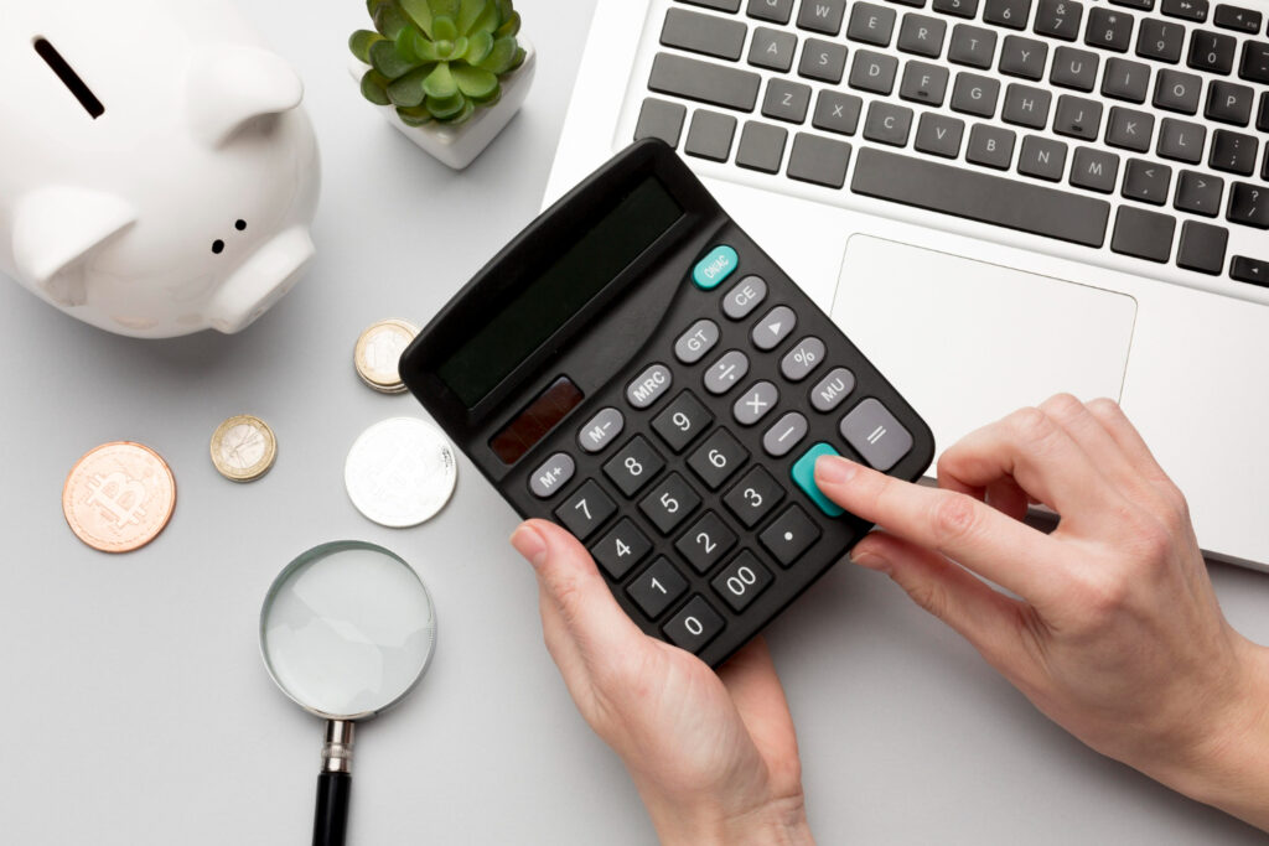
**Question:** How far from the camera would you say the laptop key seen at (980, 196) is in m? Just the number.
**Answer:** 0.516

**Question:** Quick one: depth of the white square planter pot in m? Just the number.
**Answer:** 0.526

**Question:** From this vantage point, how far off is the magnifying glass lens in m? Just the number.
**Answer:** 0.532

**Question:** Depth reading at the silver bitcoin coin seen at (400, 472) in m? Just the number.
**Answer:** 0.539

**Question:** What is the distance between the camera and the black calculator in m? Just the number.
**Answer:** 0.484

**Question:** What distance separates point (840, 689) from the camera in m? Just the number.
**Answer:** 0.534

